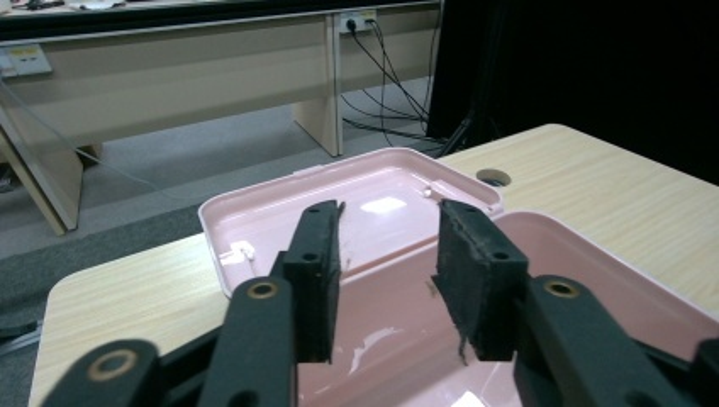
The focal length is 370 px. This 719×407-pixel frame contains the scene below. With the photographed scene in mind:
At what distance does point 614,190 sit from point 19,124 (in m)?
1.630

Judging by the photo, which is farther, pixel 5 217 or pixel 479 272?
pixel 5 217

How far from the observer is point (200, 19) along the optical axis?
85.0cm

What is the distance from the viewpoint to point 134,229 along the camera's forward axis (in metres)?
1.439

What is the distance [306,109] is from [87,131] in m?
0.995

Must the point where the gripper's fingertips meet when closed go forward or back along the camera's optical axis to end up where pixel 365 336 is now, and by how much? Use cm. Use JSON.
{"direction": "forward", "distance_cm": 14.2}

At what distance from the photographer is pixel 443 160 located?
1.904 ft

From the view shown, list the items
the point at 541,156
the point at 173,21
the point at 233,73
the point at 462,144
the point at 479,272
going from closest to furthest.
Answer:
the point at 479,272 < the point at 541,156 < the point at 173,21 < the point at 233,73 < the point at 462,144

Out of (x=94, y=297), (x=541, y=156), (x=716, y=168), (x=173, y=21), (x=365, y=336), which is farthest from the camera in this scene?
(x=716, y=168)

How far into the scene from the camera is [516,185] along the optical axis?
531 mm

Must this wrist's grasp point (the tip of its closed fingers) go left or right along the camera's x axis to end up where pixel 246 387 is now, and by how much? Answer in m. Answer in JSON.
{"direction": "left", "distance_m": 0.024}

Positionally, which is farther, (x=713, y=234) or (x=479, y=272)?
(x=713, y=234)

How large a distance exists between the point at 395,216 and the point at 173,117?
134.5cm

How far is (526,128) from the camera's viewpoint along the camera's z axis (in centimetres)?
136.5

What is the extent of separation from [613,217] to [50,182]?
5.599ft

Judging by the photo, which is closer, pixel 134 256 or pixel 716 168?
pixel 134 256

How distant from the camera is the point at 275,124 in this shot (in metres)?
2.233

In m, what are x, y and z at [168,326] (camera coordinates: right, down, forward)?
(-0.176, 0.113, 0.339)

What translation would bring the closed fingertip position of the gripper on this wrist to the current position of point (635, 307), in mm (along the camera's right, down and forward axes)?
(155, 55, 105)

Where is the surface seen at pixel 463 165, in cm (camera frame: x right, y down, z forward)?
(16.1, -6.0, 57.0)

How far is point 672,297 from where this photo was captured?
200 millimetres

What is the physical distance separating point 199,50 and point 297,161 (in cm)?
69.4

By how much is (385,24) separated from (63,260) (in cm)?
154.6

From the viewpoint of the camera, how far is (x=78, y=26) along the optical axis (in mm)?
754

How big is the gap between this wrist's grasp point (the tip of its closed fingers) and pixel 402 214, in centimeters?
22.9

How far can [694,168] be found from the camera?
93.7cm

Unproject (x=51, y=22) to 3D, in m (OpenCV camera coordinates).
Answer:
(-0.614, -0.362, 0.731)
